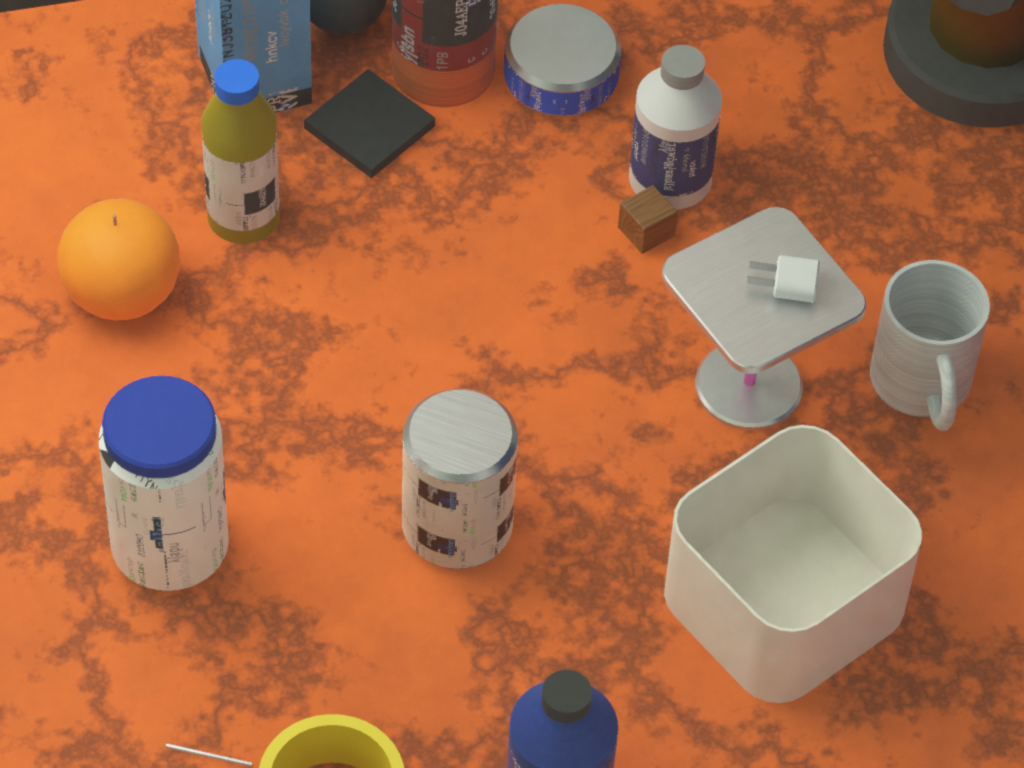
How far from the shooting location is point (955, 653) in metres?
2.256

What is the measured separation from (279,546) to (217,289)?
0.219 meters

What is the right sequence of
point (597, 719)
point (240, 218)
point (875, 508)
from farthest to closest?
point (240, 218) > point (875, 508) > point (597, 719)

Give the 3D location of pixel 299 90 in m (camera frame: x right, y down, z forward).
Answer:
(-0.154, -0.212, 2.492)

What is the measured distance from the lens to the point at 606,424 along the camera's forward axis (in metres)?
2.353

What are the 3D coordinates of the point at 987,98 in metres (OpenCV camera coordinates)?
(0.343, -0.206, 2.489)

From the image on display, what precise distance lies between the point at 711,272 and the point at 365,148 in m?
0.319

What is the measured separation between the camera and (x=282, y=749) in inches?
84.51

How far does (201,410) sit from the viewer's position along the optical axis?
7.122 ft

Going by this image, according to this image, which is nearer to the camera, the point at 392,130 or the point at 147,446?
the point at 147,446

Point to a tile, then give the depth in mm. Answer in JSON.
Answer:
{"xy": [369, 123], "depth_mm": 2487}

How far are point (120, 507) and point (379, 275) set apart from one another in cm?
31.6

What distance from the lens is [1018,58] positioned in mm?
2503

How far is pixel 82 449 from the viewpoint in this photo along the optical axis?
2.327m

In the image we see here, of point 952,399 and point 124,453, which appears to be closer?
point 124,453

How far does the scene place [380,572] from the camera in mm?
2277

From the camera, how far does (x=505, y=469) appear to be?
7.237ft

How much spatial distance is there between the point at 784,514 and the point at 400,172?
0.391 meters
